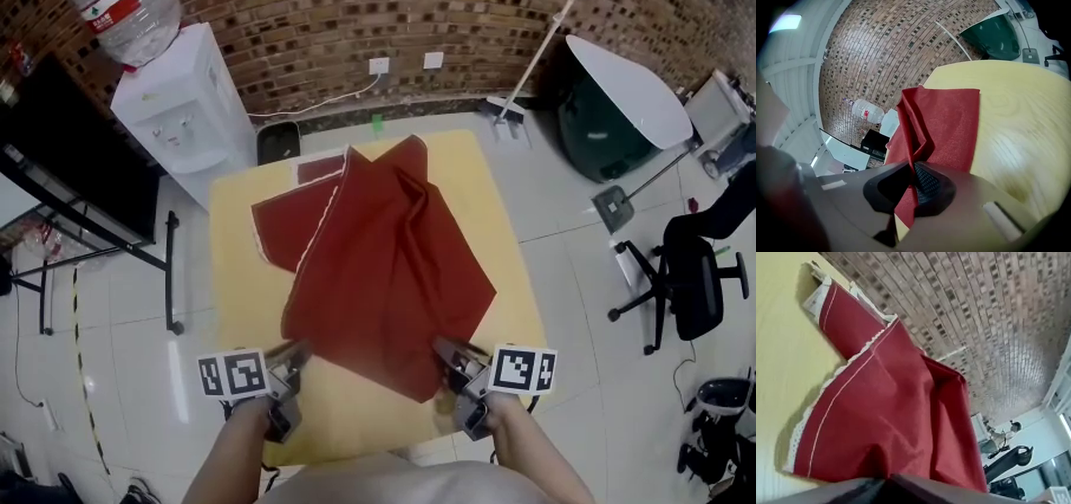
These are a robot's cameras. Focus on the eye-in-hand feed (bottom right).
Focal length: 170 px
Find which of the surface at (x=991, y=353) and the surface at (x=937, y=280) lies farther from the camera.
surface at (x=991, y=353)
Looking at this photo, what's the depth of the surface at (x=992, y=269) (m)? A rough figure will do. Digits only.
1.1
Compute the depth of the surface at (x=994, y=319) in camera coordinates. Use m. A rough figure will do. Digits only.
1.4
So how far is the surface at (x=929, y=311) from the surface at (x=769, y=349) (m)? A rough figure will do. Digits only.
1.2
